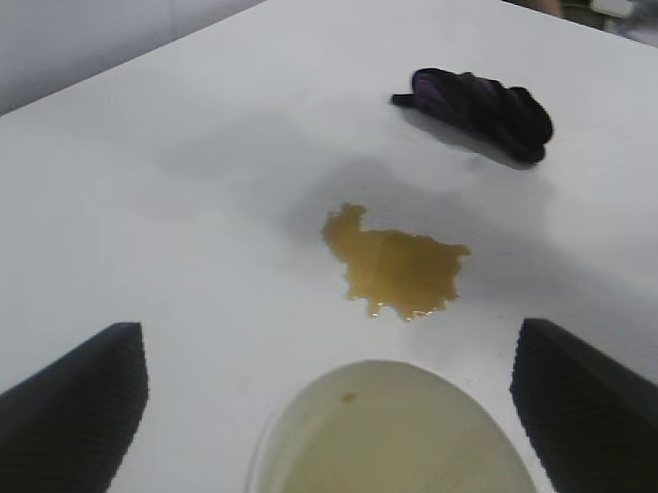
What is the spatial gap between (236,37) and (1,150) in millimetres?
246

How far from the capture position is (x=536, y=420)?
0.372 ft

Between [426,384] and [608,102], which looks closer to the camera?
[426,384]

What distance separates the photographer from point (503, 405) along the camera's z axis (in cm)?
23.0

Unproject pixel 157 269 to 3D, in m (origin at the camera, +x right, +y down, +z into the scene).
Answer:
(-0.083, 0.017, 0.250)

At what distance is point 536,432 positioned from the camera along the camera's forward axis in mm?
114

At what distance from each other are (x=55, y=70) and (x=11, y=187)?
154 mm

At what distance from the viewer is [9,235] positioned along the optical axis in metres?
0.249

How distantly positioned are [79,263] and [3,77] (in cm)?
19.6

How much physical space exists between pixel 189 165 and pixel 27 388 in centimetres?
24.2

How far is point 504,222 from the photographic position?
327mm

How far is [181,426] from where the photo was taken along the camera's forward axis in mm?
195

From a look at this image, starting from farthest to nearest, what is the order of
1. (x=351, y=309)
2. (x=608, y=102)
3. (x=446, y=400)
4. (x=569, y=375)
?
(x=608, y=102) > (x=351, y=309) > (x=446, y=400) > (x=569, y=375)

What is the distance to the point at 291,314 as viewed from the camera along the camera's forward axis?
0.244 metres

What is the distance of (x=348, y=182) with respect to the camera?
332mm

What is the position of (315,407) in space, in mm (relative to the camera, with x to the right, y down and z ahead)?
(-6, 50, 154)

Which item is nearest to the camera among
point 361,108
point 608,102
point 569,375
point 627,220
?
point 569,375

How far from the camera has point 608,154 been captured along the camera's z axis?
0.403 meters

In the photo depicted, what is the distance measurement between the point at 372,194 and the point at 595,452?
243 millimetres

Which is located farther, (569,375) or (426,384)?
(426,384)

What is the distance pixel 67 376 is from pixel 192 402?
117mm

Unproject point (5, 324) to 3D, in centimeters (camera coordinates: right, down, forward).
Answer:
(-13.1, 3.6, 21.2)

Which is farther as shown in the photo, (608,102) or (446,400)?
(608,102)
